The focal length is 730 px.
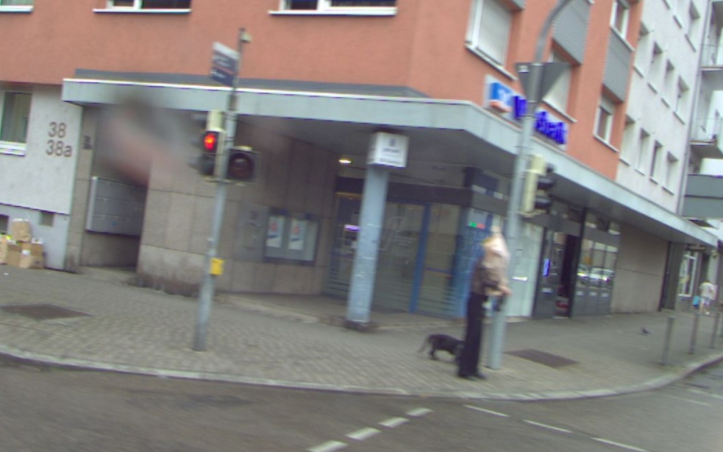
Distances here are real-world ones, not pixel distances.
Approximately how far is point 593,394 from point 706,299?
27.8 metres

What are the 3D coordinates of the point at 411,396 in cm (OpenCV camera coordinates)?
(59, 201, 888)

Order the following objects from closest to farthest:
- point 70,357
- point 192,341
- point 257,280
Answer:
point 70,357 < point 192,341 < point 257,280

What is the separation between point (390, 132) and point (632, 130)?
15.2 m

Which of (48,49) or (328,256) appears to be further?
(328,256)

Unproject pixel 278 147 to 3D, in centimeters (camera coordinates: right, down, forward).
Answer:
(-164, -146, 1406)

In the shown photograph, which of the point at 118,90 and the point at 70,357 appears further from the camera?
the point at 118,90

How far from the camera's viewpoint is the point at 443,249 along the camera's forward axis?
63.9 ft

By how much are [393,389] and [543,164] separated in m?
5.96

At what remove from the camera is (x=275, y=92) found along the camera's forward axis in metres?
12.1

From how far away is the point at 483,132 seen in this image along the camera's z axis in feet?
36.6

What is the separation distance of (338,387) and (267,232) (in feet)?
19.0

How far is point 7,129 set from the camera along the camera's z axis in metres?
15.6

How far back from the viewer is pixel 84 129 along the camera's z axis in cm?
1412

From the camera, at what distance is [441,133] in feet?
35.3

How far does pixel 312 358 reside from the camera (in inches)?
392

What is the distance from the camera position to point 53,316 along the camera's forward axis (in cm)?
1000

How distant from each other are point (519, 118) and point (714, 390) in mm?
5920

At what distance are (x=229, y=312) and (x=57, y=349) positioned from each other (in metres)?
4.39

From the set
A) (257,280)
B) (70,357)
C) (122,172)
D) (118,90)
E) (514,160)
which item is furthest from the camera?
(122,172)

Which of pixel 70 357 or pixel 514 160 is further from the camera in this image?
pixel 514 160

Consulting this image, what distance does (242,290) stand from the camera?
535 inches

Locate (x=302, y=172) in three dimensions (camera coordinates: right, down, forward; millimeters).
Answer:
(-1224, -1041, 14776)
